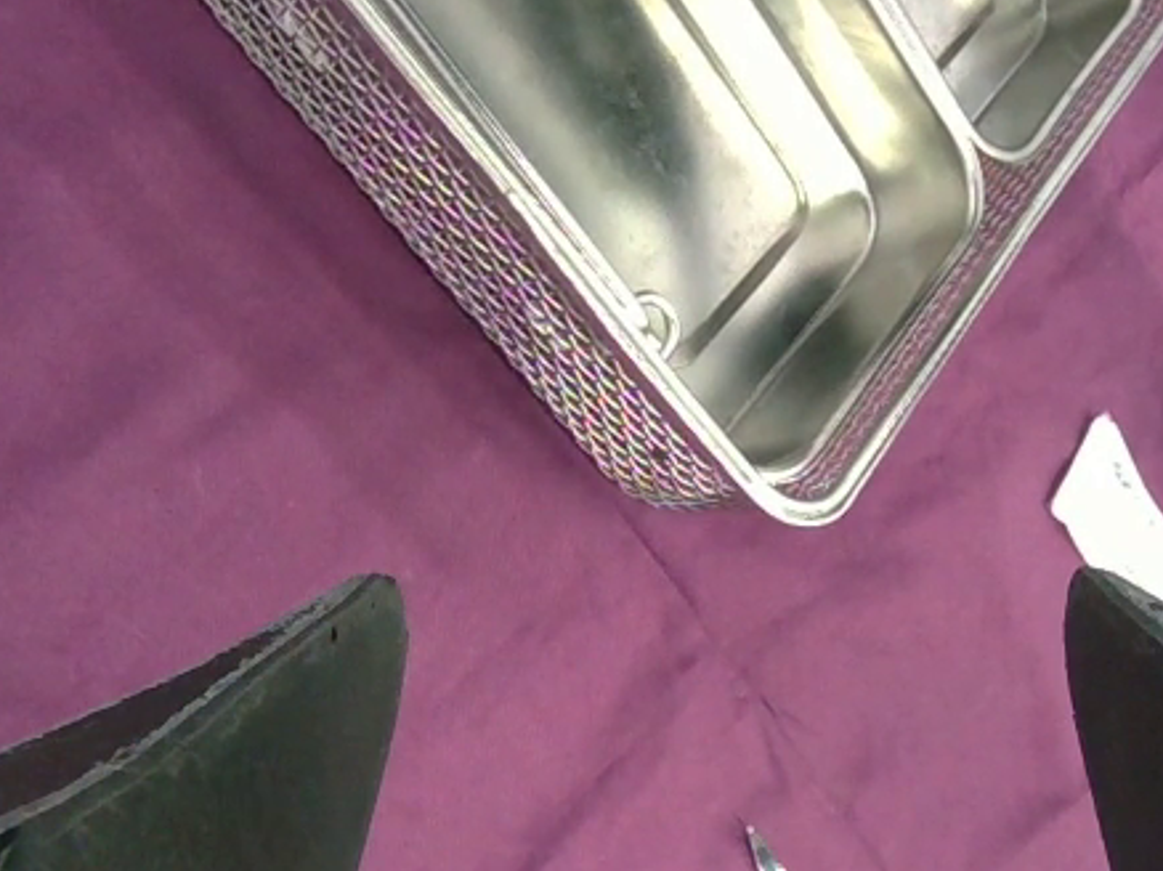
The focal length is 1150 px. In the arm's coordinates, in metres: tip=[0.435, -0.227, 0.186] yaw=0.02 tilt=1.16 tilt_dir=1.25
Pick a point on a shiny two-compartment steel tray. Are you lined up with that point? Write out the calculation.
Shiny two-compartment steel tray: pixel (704, 54)
Where the gripper would land if lowered vertically: (314, 616)
Gap right in the picture ≈ 0.113 m
Gap up in the picture ≈ 0.181 m
Picture right, in the arm's axes = (cos(yaw), sin(yaw)) = (cos(0.02), sin(0.02)) = (1.000, 0.020)
Picture up, in the arm's axes = (-sin(yaw), cos(yaw)) = (-0.020, 1.000)
Move = gap right × picture right + gap up × picture up = 0.113 × (1.000, 0.020) + 0.181 × (-0.020, 1.000) = (0.109, 0.183) m
Target = tip + move = (0.435, -0.227) + (0.109, 0.183) = (0.544, -0.044) m
Length of the move = √(0.109² + 0.183²) = 0.213 m
Lined up (within 0.02 m)? 0.213 ≥ 0.02, so no
